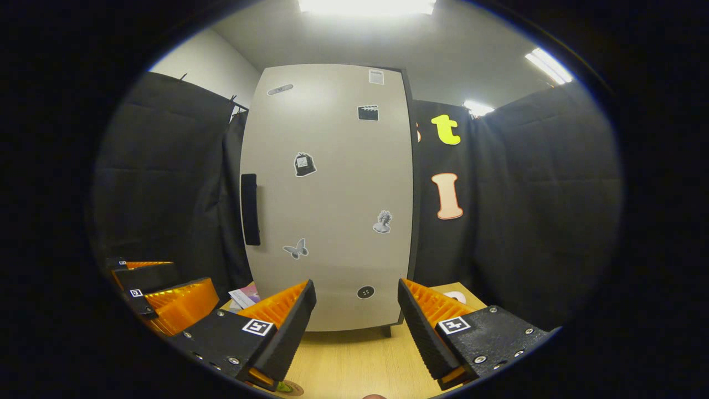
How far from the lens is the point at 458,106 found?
113.7cm

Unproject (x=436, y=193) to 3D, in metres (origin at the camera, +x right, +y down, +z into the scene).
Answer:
(0.463, -0.065, 0.931)

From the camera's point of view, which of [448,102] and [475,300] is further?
[448,102]

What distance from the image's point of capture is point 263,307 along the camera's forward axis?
0.086 meters

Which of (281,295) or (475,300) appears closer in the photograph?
(281,295)

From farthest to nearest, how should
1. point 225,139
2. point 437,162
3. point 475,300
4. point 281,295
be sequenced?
point 437,162 → point 225,139 → point 475,300 → point 281,295

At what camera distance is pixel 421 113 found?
1091 mm

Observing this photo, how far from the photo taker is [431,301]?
0.324 feet

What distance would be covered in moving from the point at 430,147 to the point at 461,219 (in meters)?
0.548

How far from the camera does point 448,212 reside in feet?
2.982

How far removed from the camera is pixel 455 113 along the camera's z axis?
108.2 cm

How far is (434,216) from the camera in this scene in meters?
0.903

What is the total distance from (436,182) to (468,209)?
28.1cm

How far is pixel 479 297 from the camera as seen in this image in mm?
768

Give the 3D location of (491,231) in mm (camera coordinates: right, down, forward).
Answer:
(803, 184, 807)

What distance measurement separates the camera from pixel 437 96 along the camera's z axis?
3.848 ft

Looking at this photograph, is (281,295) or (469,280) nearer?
(281,295)

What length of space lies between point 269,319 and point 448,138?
132.3 centimetres

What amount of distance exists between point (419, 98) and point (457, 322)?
1.603 m

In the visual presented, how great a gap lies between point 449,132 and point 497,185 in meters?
0.546

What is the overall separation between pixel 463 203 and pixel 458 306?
1025 millimetres

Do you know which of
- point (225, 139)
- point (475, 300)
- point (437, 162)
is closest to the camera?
point (475, 300)

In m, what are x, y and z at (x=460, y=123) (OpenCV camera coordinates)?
(0.808, -0.695, 1.055)
